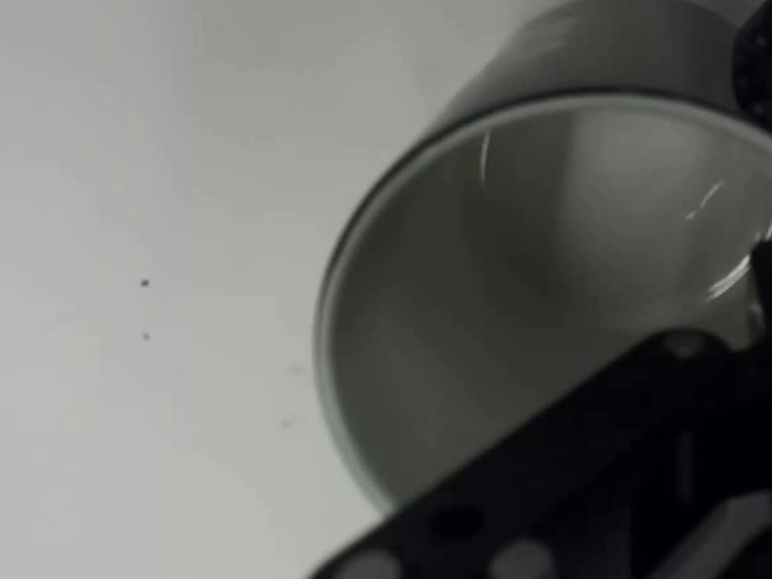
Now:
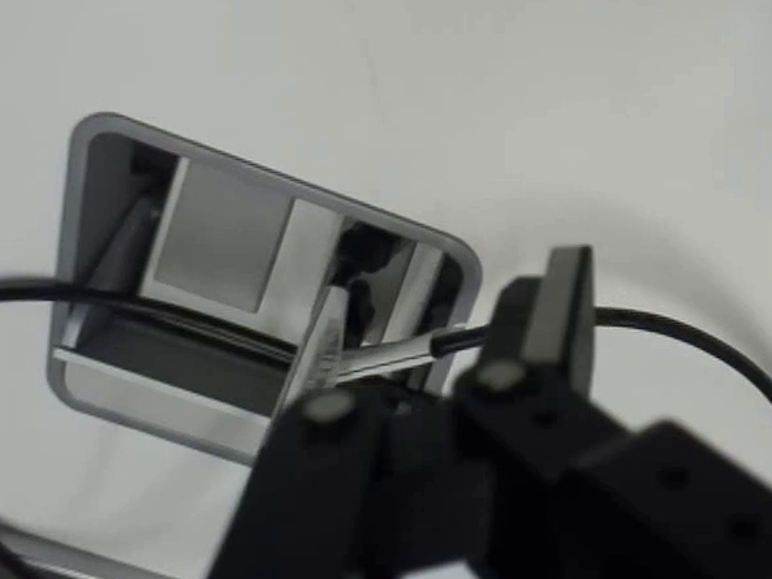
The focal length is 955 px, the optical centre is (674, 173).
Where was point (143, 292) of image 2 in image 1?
out of view
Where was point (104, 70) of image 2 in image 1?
out of view
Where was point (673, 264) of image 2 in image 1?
out of view
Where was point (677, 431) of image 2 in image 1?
on the gripper
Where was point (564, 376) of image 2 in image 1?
on the gripper
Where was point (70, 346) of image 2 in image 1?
out of view
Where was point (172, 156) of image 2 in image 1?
out of view
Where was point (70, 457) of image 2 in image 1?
out of view
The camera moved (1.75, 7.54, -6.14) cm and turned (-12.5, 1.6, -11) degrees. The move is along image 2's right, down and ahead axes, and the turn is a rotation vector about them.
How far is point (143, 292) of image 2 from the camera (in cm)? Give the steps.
In image 1: out of view, so can't triangulate
Depth by eye ≈ 40.2 cm
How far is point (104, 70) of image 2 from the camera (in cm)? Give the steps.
In image 1: out of view, so can't triangulate
Depth by eye ≈ 34.4 cm
